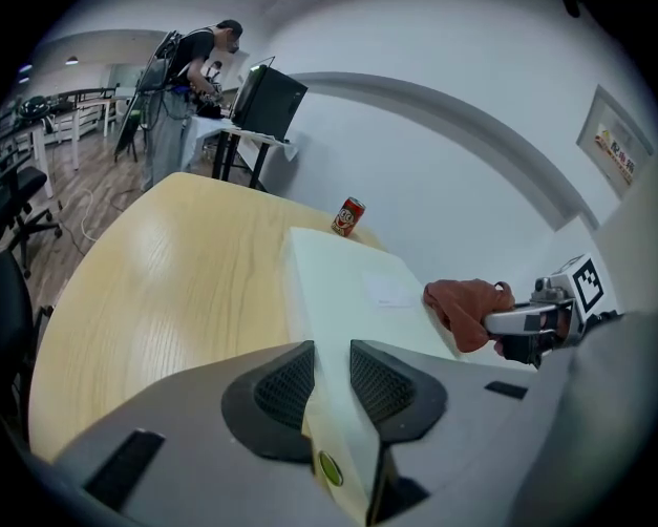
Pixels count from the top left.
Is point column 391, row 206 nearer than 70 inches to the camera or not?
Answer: yes
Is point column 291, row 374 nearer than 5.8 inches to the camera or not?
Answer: yes
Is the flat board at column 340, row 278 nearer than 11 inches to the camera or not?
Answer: yes
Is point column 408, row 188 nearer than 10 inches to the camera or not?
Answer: no
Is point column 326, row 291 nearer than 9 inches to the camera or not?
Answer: yes
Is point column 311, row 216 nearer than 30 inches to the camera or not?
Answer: yes
